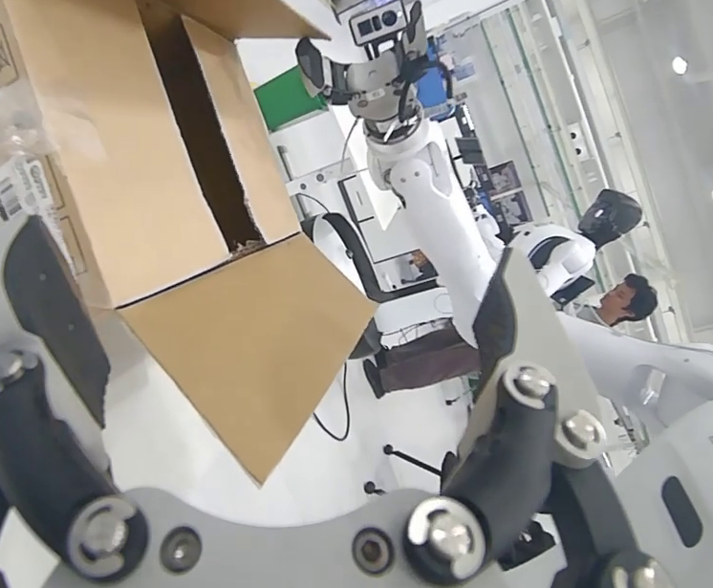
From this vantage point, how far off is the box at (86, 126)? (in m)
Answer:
about 0.236 m
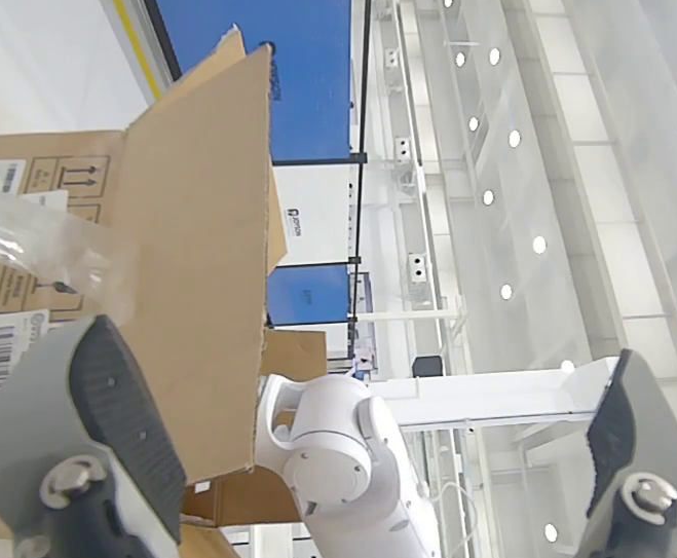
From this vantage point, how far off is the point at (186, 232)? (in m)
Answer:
about 0.259 m
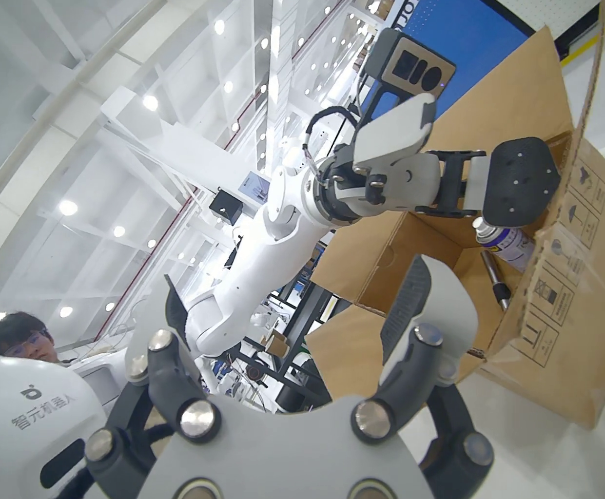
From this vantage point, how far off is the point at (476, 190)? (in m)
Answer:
about 0.164 m
